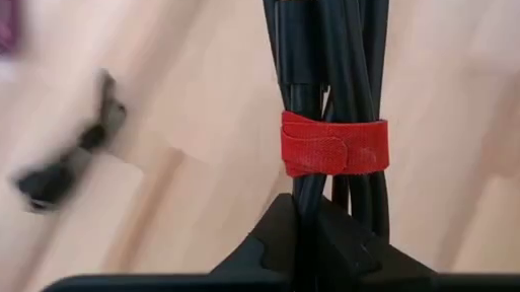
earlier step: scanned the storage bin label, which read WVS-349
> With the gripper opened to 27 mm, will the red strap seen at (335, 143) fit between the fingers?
yes
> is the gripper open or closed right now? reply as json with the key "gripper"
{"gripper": "closed"}
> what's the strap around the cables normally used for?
keeping cables bundled together
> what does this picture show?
a bundle of black cables wrapped with a red strap is held up close over a light wooden surface, with another dark cable bundle blurry on the left.
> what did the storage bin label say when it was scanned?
the storage bin label said WVS-349.
